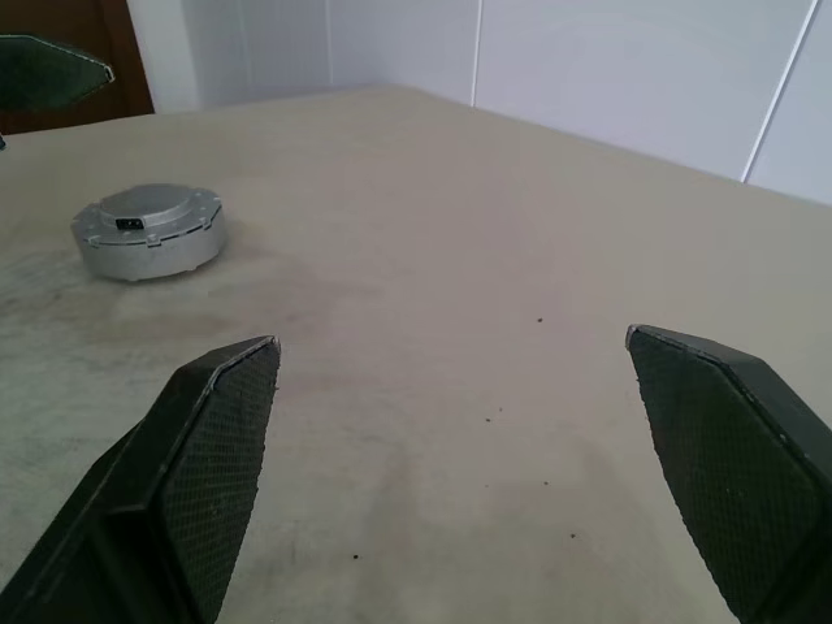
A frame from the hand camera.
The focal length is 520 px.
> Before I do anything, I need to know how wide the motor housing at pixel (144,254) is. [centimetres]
8.8 cm
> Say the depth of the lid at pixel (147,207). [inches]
12.7 in
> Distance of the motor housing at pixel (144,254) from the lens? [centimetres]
31.3 cm
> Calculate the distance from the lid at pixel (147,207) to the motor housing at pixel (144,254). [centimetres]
3.2 cm
